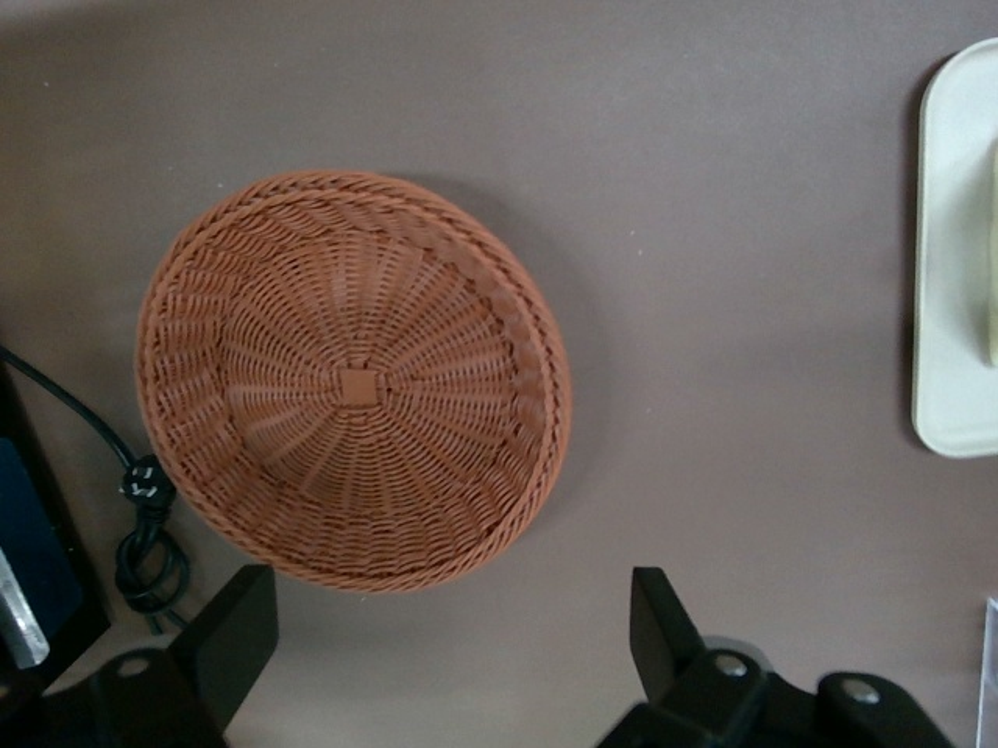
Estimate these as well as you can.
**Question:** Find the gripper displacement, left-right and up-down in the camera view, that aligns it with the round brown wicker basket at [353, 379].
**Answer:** Left by 0.094 meters, then up by 0.009 meters.

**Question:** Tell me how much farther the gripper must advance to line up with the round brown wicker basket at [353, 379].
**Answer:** 0.278 meters.

